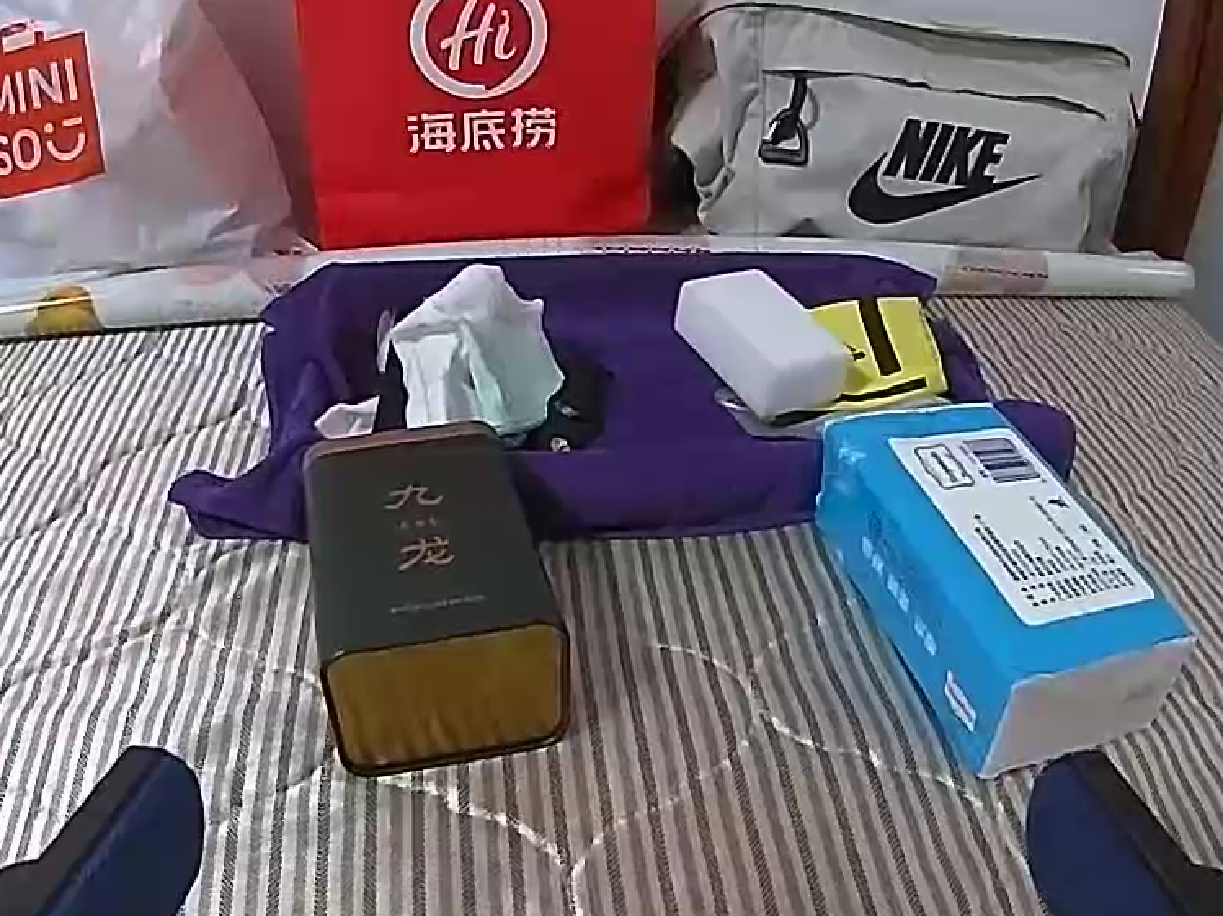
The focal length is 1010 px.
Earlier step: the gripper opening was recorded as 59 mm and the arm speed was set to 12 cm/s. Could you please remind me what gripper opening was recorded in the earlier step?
The recorded gripper opening was 59 mm.

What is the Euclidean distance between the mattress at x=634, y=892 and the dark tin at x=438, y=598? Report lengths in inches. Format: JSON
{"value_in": 4.4}

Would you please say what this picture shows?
It shows household items, including a dark tin, a blue package and a white block, on and around a purple cloth-like item on striped bedding, with bags behind them.

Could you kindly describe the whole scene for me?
A striped quilted cover is spread out with a purple cloth-like item on it, holding a crumpled white piece, a white block and something yellow and black. A dark tin and a blue and white package rest at its front edge. Behind them are a long patterned roll, a white plastic bag, a red bag and a light grey Nike bag, while two dark gripper fingers show at the bottom corners.

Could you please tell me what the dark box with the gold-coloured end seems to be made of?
Metal, likely tin

